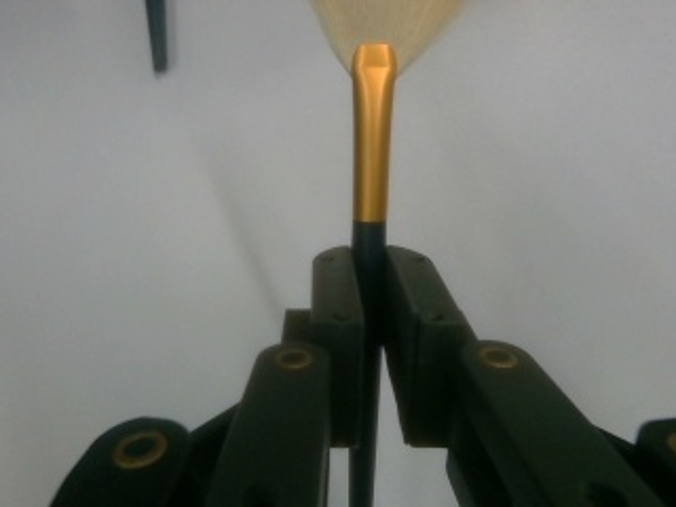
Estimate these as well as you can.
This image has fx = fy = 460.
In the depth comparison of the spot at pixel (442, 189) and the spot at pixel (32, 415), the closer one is the spot at pixel (32, 415).
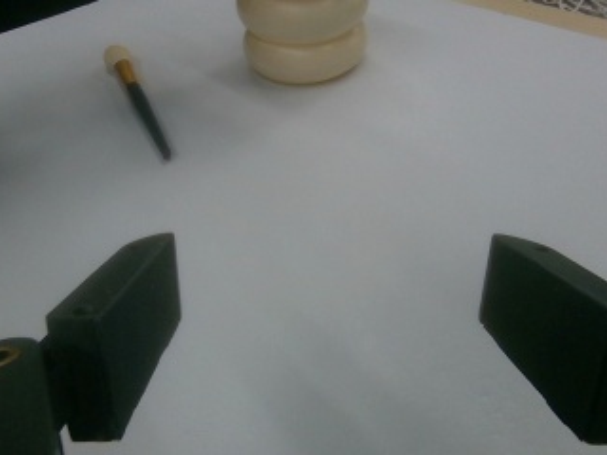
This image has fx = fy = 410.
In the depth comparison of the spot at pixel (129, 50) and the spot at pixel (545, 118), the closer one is the spot at pixel (545, 118).
